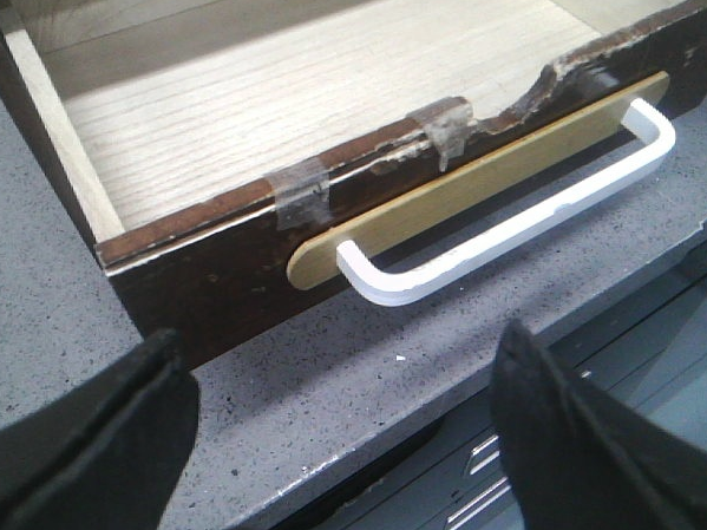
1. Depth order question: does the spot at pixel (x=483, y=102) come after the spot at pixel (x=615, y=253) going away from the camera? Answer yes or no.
no
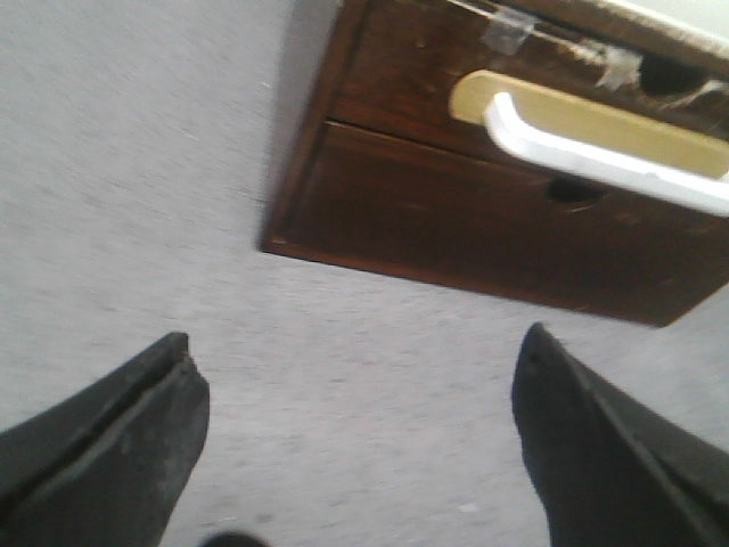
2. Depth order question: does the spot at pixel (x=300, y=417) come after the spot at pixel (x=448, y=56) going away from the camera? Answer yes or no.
yes
